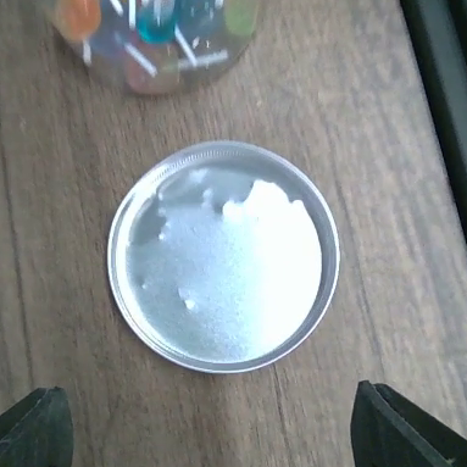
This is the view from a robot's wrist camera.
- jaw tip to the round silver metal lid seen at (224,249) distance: 4 in
